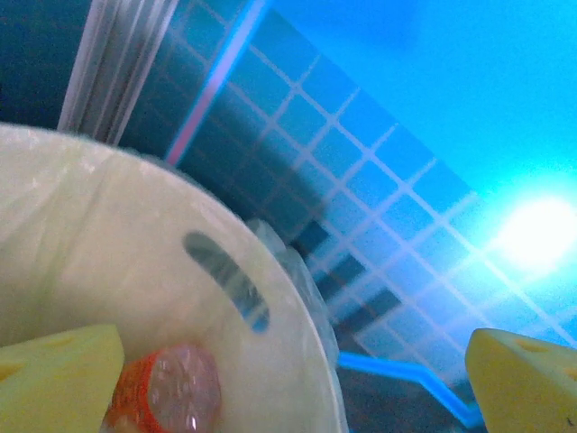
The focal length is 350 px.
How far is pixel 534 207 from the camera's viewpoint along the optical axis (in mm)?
239

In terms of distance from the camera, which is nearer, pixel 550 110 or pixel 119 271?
pixel 550 110

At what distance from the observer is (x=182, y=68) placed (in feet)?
0.99

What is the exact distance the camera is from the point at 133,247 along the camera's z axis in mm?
254

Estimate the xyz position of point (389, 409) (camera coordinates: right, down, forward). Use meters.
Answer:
(0.102, 0.196, 0.353)

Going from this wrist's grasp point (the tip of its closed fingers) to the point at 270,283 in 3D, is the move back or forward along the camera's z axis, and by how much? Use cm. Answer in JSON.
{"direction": "forward", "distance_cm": 13.9}

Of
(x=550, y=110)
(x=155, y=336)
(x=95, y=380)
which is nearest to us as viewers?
(x=95, y=380)

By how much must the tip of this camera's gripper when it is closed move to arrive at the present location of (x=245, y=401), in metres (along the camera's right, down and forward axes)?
(-0.030, 0.090, 0.140)

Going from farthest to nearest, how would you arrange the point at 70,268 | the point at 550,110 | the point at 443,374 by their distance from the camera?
the point at 443,374 > the point at 70,268 > the point at 550,110

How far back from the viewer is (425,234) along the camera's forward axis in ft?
0.90

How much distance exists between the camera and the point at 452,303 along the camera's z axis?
0.29 metres

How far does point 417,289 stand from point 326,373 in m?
0.13

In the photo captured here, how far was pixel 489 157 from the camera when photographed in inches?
9.37

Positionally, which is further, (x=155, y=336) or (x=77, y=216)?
(x=155, y=336)

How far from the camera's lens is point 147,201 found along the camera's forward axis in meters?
0.23

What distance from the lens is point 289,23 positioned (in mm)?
256

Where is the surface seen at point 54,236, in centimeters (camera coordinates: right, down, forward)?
(-15.9, 1.4, 23.6)

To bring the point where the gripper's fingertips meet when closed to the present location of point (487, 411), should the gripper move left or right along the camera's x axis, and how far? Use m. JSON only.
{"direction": "right", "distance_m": 0.047}

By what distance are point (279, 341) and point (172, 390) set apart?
82 mm

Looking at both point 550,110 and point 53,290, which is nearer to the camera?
point 550,110

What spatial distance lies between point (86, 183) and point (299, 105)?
0.16m

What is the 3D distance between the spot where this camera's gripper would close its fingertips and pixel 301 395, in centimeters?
12.8

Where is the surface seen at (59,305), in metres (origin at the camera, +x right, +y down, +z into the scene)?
(-0.183, 0.071, 0.277)

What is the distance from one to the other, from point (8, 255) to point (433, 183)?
0.30 meters

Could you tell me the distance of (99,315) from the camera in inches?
11.24

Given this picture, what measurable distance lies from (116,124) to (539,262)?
1.244 feet

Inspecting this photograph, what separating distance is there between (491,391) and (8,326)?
33.3cm
